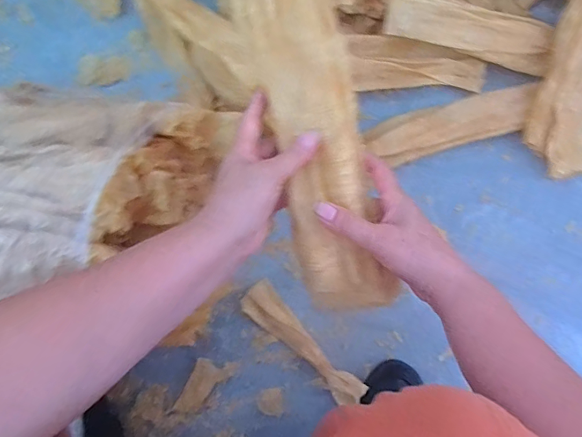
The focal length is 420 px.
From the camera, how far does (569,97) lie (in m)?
0.58

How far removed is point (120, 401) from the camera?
65.5 cm

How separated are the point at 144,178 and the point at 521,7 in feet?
2.08

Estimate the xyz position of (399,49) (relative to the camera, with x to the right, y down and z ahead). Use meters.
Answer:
(0.169, -0.263, 0.617)

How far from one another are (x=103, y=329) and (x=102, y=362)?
0.03 meters

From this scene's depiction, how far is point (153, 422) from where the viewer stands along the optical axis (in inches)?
25.62

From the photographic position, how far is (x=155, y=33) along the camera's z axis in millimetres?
715

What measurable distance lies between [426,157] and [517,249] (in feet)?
0.65

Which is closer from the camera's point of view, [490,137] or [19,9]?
[490,137]

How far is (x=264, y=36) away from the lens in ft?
1.23

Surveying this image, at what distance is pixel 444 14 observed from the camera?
0.58 m

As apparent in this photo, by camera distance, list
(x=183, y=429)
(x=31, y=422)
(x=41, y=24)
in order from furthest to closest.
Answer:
(x=41, y=24)
(x=183, y=429)
(x=31, y=422)

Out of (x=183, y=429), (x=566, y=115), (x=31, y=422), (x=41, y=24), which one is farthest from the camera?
(x=41, y=24)

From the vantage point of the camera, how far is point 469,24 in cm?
58.5

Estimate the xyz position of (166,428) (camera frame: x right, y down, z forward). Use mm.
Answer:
(-175, 298, 649)

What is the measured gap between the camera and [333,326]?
25.02 inches

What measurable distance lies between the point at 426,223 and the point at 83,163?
0.38 m

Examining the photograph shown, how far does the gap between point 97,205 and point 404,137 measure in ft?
1.40

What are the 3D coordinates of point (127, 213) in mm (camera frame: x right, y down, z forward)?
(-181, -7, 490)

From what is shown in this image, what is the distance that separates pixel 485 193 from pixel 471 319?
38.7 centimetres

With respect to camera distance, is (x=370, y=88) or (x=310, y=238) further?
(x=370, y=88)

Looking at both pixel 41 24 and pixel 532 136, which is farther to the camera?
pixel 41 24

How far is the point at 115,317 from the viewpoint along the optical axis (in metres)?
0.28
